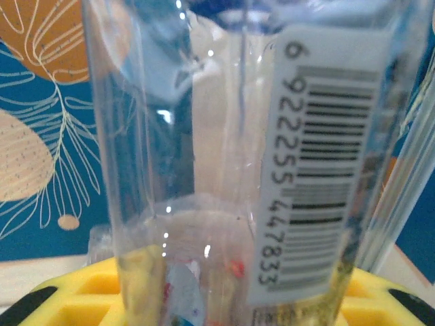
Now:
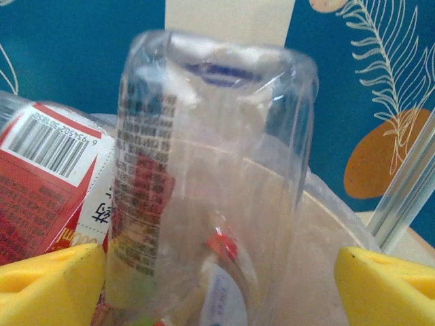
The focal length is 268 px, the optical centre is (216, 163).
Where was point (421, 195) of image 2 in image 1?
[400, 219]
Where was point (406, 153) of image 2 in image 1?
[384, 187]
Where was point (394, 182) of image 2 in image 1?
[378, 208]
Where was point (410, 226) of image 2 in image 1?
[395, 243]
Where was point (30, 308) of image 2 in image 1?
on the gripper
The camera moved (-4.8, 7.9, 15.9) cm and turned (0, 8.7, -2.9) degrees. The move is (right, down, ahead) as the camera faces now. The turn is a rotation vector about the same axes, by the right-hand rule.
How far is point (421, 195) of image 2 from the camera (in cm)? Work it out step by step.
Match in image 1: (400, 219)
Lens distortion: small
With the camera's turn undone = (400, 219) rotated by (0, -8.7, 2.9) degrees = (343, 222)
Parallax in x = 343 - 421 = -78 px
Pixels from centre = 343 - 216 = 127 px
Depth = (focal length * move right - pixels from centre * move ahead) / parallax = (268 * (-4.8) - 127 * 15.9) / (-78) = (-1286.4 - 2019.3) / (-78) = -3305.7 / (-78) = 42.4 cm
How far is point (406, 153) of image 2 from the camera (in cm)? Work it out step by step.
Match in image 1: (384, 187)
Lens distortion: small
With the camera's turn undone = (384, 187) rotated by (0, -8.7, 2.9) degrees = (331, 192)
Parallax in x = 331 - 406 = -75 px
Pixels from centre = 331 - 216 = 115 px
Depth = (focal length * move right - pixels from centre * move ahead) / parallax = (268 * (-4.8) - 115 * 15.9) / (-75) = (-1286.4 - 1828.5) / (-75) = -3114.9 / (-75) = 41.5 cm
